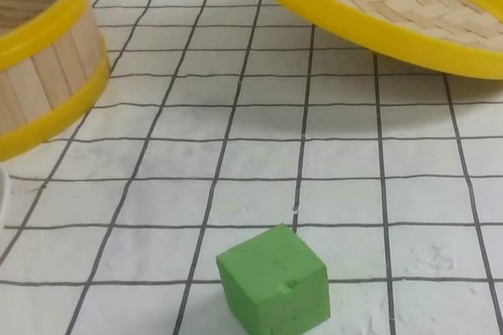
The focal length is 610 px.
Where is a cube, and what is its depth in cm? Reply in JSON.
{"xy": [273, 276], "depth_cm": 24.6}
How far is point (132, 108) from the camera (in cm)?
40.9
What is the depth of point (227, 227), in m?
0.322
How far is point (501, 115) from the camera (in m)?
0.395
